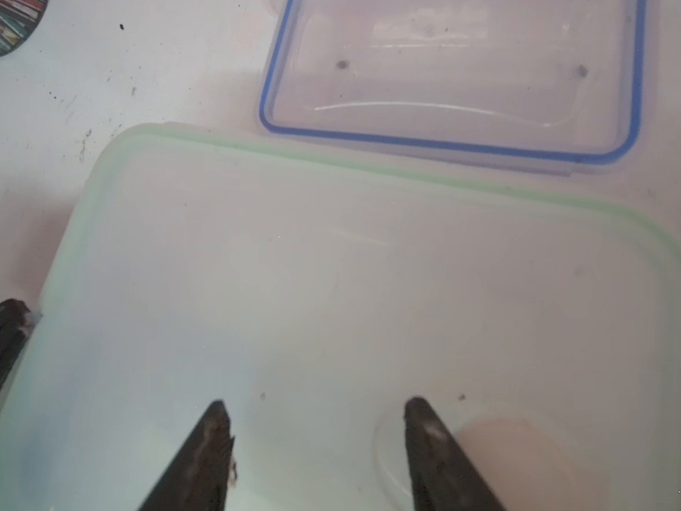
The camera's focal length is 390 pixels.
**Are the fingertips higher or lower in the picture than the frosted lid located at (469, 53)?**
lower

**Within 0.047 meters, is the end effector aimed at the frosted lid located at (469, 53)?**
no

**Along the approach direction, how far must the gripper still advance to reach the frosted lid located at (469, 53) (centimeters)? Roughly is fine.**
15 centimeters

